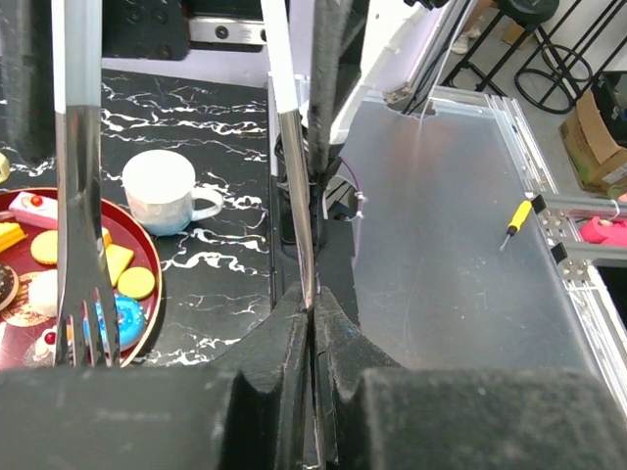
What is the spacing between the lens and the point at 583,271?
29.47 inches

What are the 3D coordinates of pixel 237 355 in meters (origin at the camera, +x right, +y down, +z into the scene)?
(-0.015, 0.024, 0.083)

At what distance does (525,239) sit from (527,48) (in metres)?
2.462

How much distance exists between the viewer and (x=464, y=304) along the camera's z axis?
65.3 cm

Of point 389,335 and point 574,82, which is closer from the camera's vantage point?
point 389,335

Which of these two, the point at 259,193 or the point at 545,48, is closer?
the point at 259,193

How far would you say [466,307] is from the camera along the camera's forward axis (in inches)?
25.56

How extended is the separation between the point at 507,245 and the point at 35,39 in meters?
0.751

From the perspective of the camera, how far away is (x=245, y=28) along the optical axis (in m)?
0.187

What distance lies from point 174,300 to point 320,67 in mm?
479

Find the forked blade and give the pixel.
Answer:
(81, 215)

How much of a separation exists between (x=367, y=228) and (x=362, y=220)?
0.053 ft

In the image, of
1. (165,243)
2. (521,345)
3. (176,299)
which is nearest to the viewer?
(176,299)

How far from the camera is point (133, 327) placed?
490mm

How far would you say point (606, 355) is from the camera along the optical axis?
0.663 metres

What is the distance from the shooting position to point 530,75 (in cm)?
251.9

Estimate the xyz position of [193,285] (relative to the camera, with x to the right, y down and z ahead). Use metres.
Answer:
(-0.161, 0.068, 0.570)

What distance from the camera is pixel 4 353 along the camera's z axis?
47.1cm
